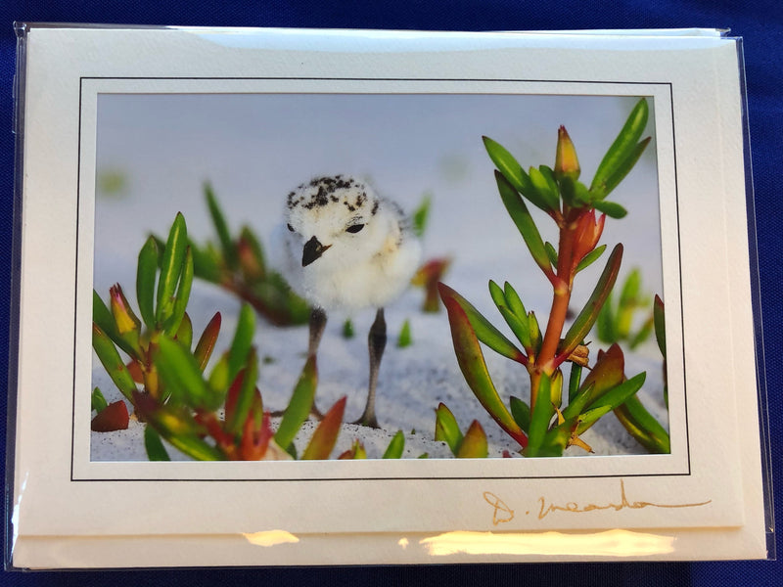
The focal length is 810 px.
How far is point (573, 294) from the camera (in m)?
0.202
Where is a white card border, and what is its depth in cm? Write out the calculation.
Position in the image: (37, 299)
Edges: (25, 329), (748, 293)
Size in pixels = √((748 − 25)² + (329 − 293)²) = 724 px
Physical size ≈ 17.7 cm
Distance from the camera = focal length × physical size / size in pixels = 810 × 17.7 / 724 = 19.8 cm
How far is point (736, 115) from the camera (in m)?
0.206
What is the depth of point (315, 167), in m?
0.203
